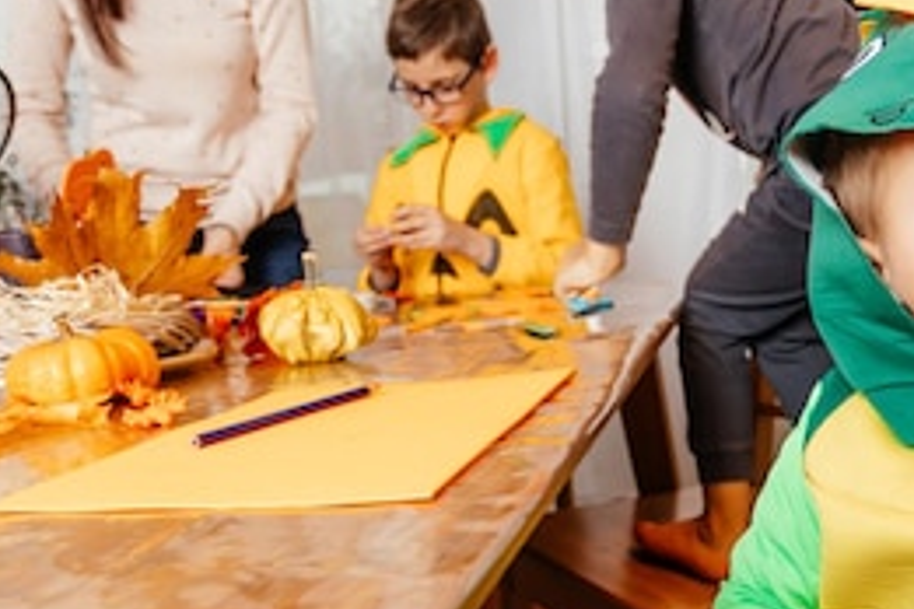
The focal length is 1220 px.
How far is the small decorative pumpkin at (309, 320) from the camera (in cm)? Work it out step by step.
Opposite edges: (256, 325), (378, 325)
Real size ≈ 11.8 cm
Apparent size = 378 − 256 = 122 px
Depth = focal length × real size ÷ apparent size = 1220 × 11.8 ÷ 122 = 118.0 cm
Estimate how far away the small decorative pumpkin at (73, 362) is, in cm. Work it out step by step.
Opposite edges: (3, 379), (159, 359)
Real size ≈ 12.0 cm
Apparent size = √((159 − 3)² + (379 − 359)²) = 157 px
Depth = focal length × real size ÷ apparent size = 1220 × 12.0 ÷ 157 = 93.2 cm
